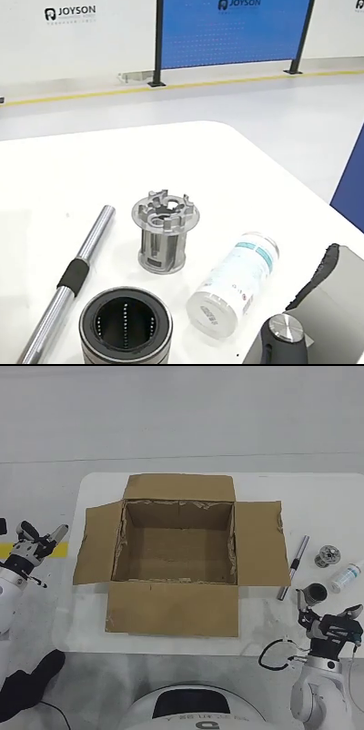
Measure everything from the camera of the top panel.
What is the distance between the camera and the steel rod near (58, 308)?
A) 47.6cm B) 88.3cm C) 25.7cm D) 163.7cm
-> C)
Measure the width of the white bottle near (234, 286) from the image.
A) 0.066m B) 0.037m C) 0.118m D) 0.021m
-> B)
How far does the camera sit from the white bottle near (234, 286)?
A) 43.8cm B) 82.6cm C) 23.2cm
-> C)
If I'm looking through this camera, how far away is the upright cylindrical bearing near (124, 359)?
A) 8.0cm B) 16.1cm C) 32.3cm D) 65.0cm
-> B)
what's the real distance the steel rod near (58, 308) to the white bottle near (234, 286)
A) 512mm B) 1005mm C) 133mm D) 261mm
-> C)
